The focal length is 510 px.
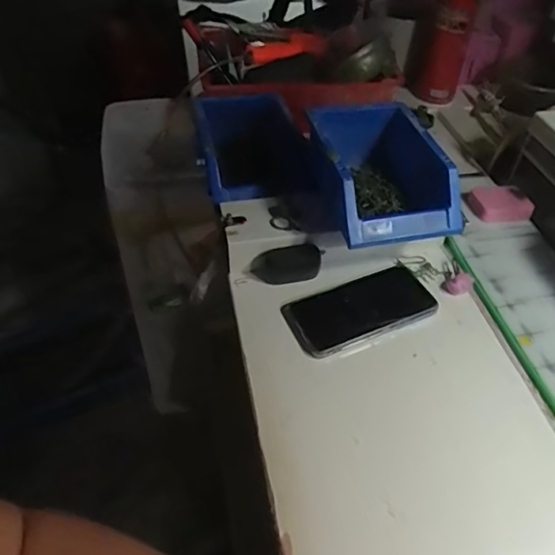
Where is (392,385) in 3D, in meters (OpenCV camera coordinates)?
(0.110, 0.102, 0.478)

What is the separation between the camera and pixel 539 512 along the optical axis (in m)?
0.419

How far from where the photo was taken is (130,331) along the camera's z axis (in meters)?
1.274

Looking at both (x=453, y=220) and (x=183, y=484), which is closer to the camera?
(x=453, y=220)

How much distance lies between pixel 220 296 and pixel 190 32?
0.746 meters

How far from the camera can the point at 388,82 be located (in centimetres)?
72.8

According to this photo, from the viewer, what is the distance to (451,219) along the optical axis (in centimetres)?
50.6

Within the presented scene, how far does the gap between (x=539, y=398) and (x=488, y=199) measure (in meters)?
0.268

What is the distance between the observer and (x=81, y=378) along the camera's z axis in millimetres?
1220

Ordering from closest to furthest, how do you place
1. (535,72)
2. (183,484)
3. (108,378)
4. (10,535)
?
(10,535), (535,72), (183,484), (108,378)

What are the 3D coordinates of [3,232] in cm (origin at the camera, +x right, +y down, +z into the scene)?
(-86.2, -14.2, 166.5)

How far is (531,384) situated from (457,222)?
173mm

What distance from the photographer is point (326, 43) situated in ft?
2.422

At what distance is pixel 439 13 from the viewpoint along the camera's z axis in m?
0.779

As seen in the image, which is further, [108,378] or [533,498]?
[108,378]

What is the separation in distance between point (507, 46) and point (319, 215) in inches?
22.51

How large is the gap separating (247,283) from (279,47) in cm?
40.4

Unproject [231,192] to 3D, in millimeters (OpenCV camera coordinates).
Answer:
(-53, -100, 599)

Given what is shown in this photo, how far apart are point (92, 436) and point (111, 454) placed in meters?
0.064

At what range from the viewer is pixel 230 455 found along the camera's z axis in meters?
1.083

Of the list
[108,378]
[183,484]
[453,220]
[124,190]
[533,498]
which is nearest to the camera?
[533,498]

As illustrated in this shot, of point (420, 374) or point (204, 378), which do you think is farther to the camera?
point (204, 378)

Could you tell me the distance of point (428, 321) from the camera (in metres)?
0.516
